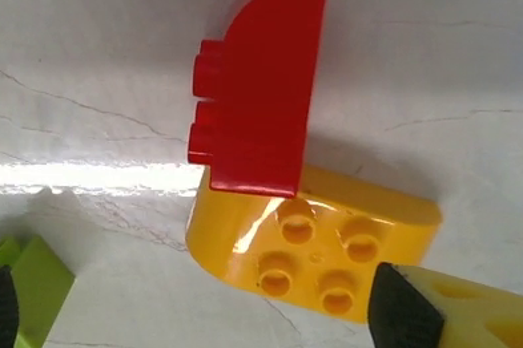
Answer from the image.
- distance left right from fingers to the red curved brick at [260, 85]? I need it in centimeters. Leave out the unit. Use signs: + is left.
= -1.4
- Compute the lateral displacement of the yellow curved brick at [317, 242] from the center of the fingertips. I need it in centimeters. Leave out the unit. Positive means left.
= -3.1
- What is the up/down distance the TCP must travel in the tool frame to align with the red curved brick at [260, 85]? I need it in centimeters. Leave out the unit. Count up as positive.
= 2.7
